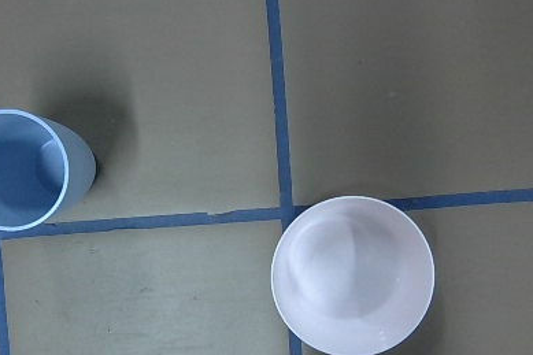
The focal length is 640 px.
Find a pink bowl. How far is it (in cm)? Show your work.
Location: (354, 277)
Endpoints: (270, 277), (435, 277)
Apparent size = 435 - 270 = 165 px
Real size ≈ 12.2 cm
Distance from the camera = focal length · real size / apparent size = 640 · 12.2 / 165 = 47.3 cm
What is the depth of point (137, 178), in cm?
51.6
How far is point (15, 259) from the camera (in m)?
0.527
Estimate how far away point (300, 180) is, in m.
0.510
